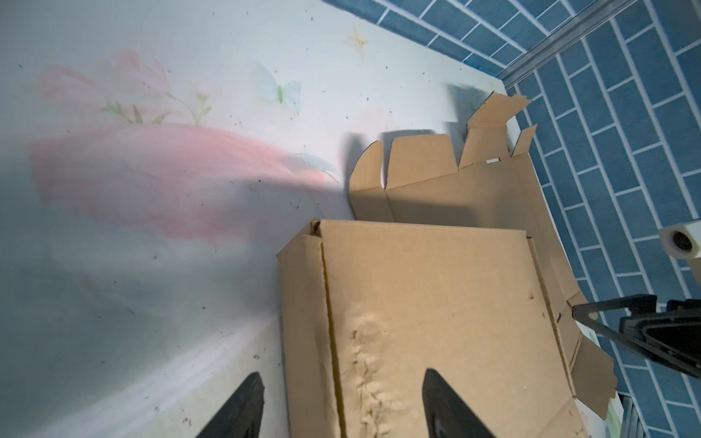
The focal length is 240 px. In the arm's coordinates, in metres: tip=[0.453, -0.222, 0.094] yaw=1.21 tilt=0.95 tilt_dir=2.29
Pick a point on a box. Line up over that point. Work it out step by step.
Box: pixel (437, 322)
Where the gripper would land: (269, 361)
Gap right in the picture ≈ 0.091 m
Gap up in the picture ≈ 0.022 m
Picture right, in the arm's axes = (cos(yaw), sin(yaw)) = (cos(1.21), sin(1.21)) = (0.353, 0.936)
Picture up, in the arm's axes = (-sin(yaw), cos(yaw)) = (-0.936, 0.353)
Move = gap right × picture right + gap up × picture up = 0.091 × (0.353, 0.936) + 0.022 × (-0.936, 0.353) = (0.012, 0.093) m
Target = tip + move = (0.453, -0.222) + (0.012, 0.093) = (0.465, -0.129) m
Distance to move = √(0.012² + 0.093²) = 0.094 m
Lined up to begin with (within 0.02 m)? 0.094 ≥ 0.02, so no
